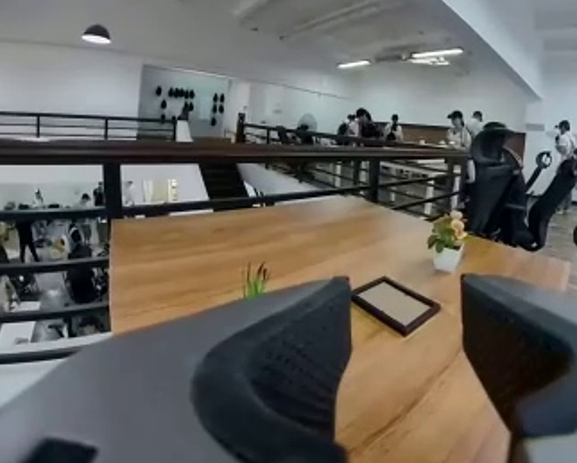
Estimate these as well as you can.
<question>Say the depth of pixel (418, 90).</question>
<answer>467.8 centimetres</answer>
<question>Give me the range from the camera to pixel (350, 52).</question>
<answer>490.6 centimetres</answer>
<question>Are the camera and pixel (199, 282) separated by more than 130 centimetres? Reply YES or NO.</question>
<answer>NO</answer>
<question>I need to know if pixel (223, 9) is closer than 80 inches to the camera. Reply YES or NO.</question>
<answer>NO</answer>
